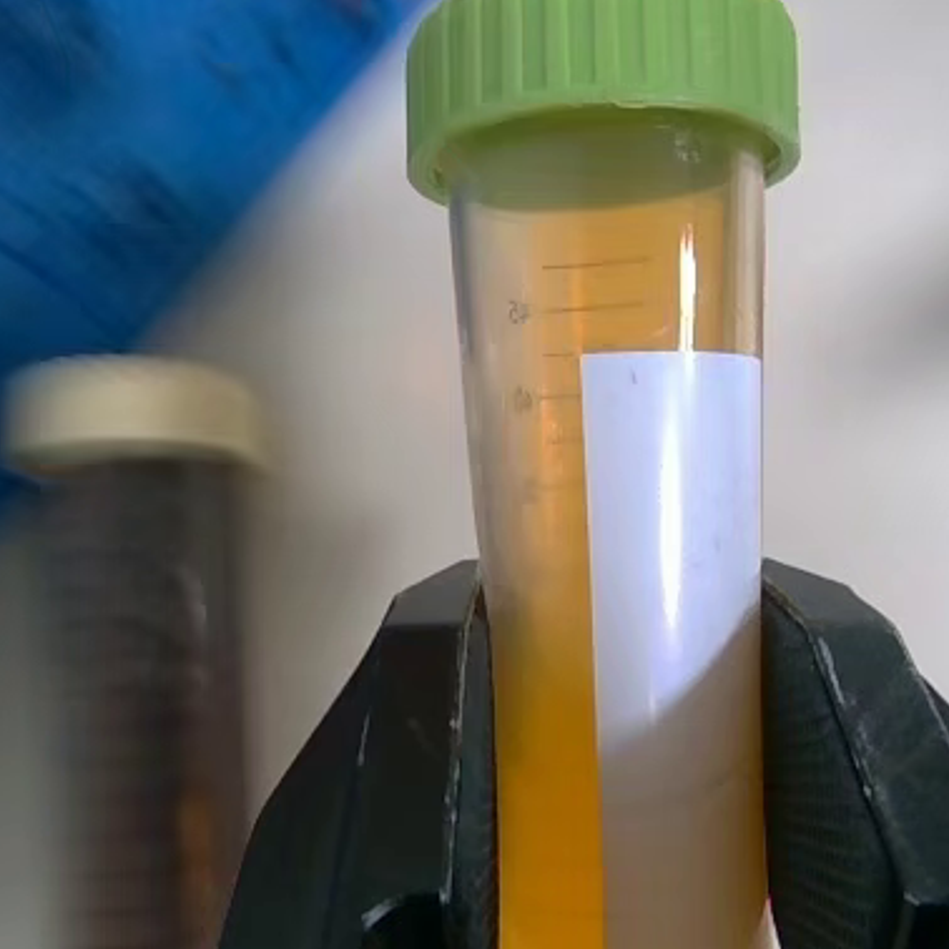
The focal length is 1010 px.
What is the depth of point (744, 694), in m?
0.082
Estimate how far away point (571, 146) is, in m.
0.077
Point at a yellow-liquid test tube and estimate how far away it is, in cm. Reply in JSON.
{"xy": [603, 101], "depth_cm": 7.3}
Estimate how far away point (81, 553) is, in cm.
13.9
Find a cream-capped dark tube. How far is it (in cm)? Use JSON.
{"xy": [139, 448], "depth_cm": 14.1}
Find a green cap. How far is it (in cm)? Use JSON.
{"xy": [568, 33], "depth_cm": 7.3}
